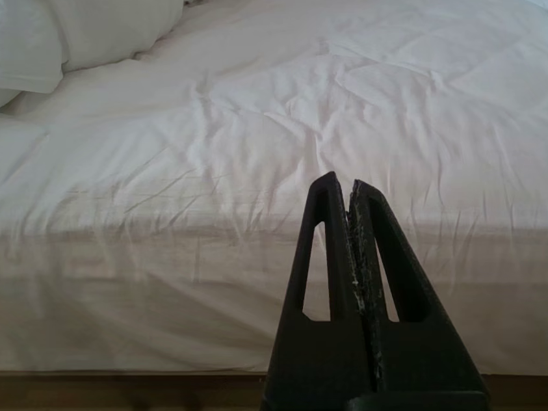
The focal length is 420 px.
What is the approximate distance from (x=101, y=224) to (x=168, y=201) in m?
0.07

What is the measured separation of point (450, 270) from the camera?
39.9cm

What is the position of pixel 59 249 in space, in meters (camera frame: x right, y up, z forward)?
(-0.221, -0.046, 0.461)

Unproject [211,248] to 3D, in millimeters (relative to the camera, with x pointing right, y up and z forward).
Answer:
(-62, -43, 433)

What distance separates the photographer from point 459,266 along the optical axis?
15.62 inches

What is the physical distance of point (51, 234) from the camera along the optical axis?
456mm

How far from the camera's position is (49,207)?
1.507 ft

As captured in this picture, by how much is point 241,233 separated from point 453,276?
0.21 metres

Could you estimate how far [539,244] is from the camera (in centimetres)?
37.9

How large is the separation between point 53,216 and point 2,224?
55mm

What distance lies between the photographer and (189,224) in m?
0.43

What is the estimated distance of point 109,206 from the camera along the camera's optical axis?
17.64 inches

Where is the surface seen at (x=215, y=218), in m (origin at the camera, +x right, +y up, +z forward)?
(-0.057, -0.014, 0.425)

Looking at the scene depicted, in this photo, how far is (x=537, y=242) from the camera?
379 millimetres

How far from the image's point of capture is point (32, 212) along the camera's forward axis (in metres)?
0.46
